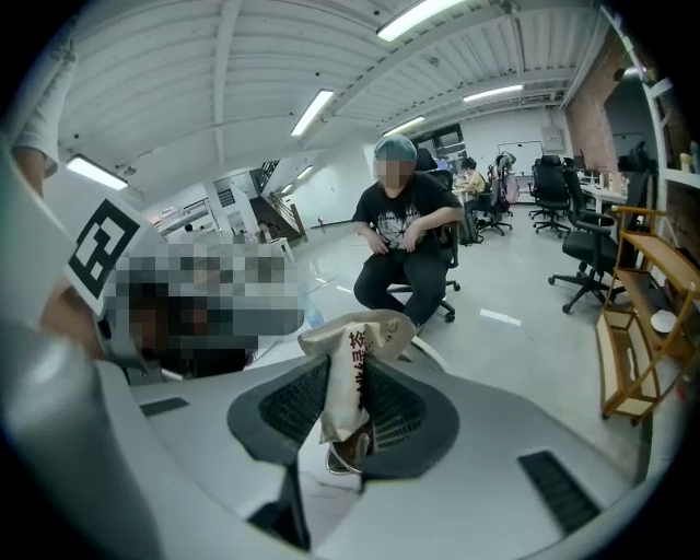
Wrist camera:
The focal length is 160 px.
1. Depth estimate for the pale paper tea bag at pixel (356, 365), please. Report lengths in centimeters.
9.4 cm
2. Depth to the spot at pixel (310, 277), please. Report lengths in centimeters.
268.1 cm
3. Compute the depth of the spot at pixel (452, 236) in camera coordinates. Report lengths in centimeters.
87.6 cm
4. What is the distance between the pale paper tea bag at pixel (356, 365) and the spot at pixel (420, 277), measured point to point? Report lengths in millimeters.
782 mm
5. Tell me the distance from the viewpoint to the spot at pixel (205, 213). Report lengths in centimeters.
265.1 cm
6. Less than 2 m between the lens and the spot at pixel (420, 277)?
yes
